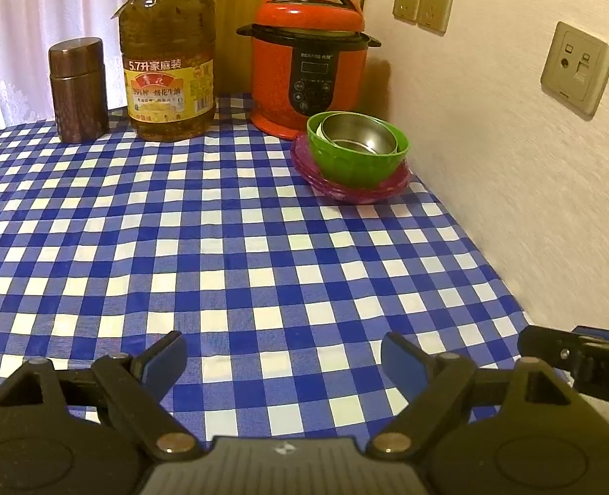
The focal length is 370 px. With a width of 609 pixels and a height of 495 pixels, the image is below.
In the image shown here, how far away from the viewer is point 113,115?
68.5 centimetres

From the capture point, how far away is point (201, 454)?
0.190 ft

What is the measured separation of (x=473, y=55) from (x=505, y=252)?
0.926 feet

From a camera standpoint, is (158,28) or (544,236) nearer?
(544,236)

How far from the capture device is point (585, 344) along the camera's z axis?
0.424 ft

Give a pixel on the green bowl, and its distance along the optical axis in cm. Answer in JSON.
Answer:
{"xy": [356, 162], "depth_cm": 45.7}

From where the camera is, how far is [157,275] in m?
0.388

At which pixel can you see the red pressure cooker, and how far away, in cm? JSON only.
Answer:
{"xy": [306, 73], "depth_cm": 55.4}

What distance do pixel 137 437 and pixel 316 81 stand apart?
0.596 meters

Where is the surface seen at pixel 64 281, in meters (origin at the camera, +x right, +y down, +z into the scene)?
(-0.277, 0.039, 0.361)

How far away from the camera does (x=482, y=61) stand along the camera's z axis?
0.427 meters

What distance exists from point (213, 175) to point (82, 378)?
1.633 feet

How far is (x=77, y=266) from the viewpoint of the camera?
15.00 inches

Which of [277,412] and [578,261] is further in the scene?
[578,261]

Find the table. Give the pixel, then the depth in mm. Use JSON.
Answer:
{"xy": [215, 251], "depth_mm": 428}

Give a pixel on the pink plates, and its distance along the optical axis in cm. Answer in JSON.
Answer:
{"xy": [388, 189], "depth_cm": 49.0}

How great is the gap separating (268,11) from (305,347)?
53.2 cm

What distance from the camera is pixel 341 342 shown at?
35.4 centimetres

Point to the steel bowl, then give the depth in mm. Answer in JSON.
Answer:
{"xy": [358, 137], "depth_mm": 545}

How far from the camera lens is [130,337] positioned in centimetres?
32.5

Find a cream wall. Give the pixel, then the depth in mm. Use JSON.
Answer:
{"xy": [541, 172], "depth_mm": 370}

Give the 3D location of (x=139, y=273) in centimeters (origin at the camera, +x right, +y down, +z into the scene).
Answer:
(-18.6, 2.9, 38.7)
